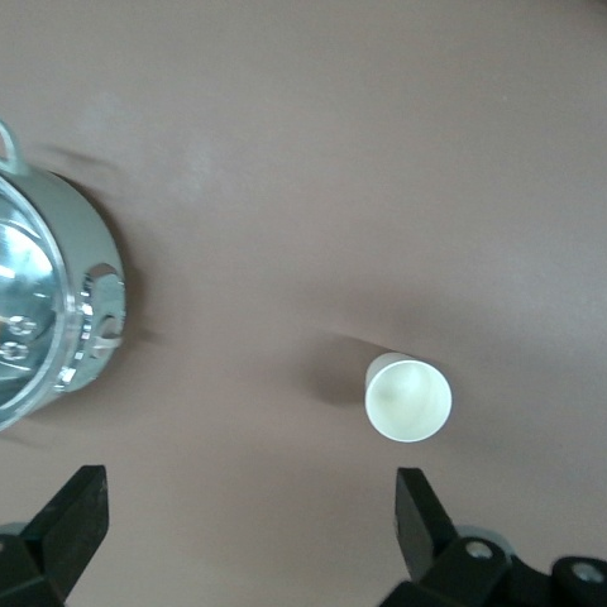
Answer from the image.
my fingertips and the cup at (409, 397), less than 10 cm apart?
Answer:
No
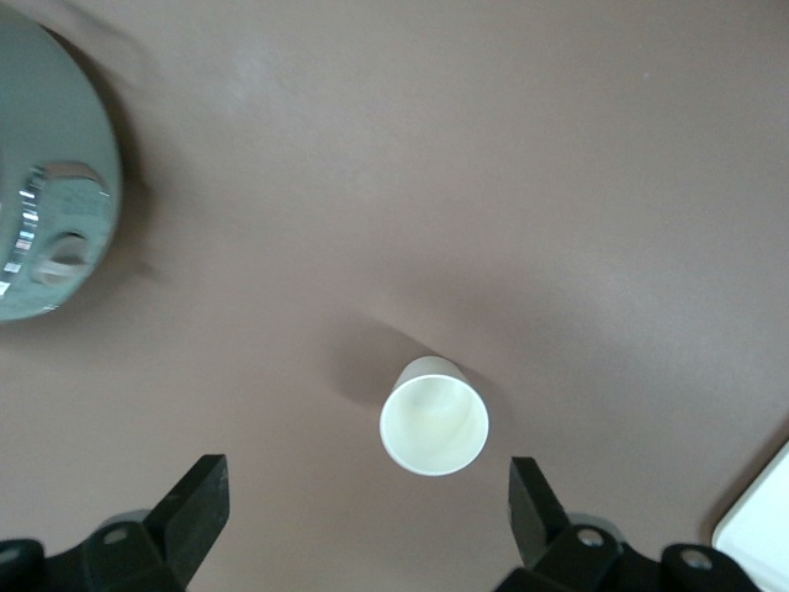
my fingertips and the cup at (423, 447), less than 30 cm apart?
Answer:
Yes
